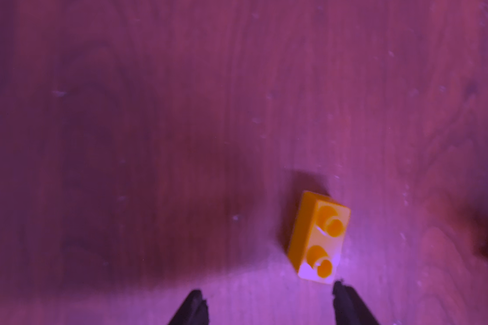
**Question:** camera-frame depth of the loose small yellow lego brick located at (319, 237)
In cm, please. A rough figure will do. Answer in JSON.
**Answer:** {"value_cm": 12}

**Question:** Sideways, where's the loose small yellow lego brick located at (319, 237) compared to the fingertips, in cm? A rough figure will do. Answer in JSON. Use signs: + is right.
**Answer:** {"right_cm": 2}

